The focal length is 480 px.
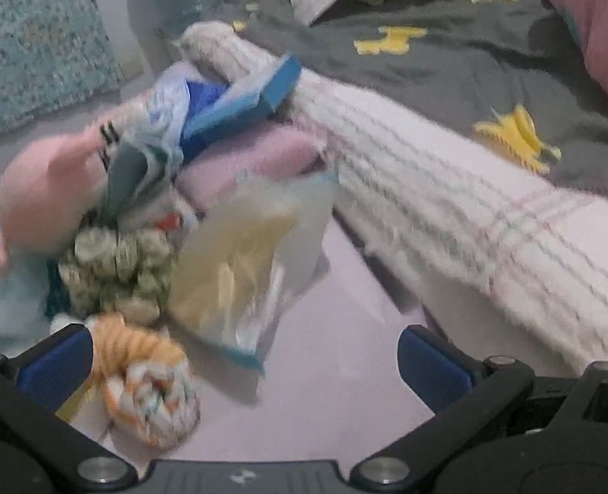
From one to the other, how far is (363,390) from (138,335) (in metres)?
0.123

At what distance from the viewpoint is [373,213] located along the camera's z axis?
0.952 ft

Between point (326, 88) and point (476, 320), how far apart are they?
0.261 m

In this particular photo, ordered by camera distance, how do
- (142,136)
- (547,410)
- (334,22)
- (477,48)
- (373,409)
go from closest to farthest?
(547,410) < (373,409) < (142,136) < (477,48) < (334,22)

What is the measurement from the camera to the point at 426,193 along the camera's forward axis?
0.267m

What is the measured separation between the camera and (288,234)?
0.878 feet

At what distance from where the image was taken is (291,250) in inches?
10.62

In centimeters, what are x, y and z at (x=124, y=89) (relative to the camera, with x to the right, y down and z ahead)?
(-73.9, -65.9, 181.0)

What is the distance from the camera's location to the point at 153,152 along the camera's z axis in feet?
0.953

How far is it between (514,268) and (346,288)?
0.104 metres

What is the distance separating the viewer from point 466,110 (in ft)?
1.066

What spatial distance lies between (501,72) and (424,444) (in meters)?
0.372

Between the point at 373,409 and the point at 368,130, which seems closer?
the point at 373,409

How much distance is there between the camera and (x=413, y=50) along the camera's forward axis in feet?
1.411

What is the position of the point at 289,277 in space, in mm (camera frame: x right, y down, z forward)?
(-8, 17, 273)

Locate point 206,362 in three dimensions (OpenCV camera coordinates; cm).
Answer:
(-5.6, 6.8, 27.0)

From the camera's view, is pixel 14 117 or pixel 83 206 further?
pixel 14 117

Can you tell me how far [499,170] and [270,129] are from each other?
0.617ft

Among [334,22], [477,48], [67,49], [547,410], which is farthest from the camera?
[67,49]

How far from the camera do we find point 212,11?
5.268 feet

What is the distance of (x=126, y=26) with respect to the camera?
5.524ft

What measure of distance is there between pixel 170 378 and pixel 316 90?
0.278 m

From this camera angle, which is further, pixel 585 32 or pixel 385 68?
pixel 385 68
